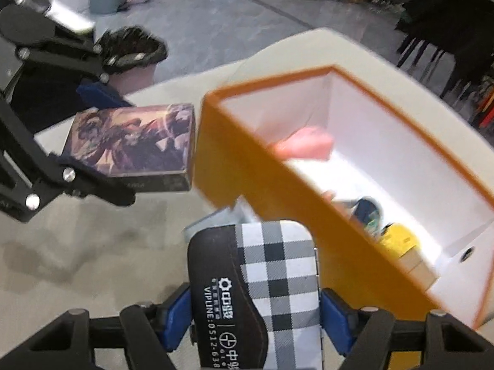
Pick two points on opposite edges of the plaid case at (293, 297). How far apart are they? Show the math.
Actual size ≈ 2.6 cm
Endpoints: (253, 303), (318, 294)
Size in the image = √((318 − 253)² + (303 − 294)²) = 66 px
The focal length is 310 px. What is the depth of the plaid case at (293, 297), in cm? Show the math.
Depth = focal length × actual size / size in the image = 310 × 2.6 / 66 = 12.2 cm
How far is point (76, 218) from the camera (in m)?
0.280
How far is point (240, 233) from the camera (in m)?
0.119
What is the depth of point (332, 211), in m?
0.202
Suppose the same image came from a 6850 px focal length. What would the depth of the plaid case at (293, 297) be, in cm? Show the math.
Depth = focal length × actual size / size in the image = 6850 × 2.6 / 66 = 269.8 cm
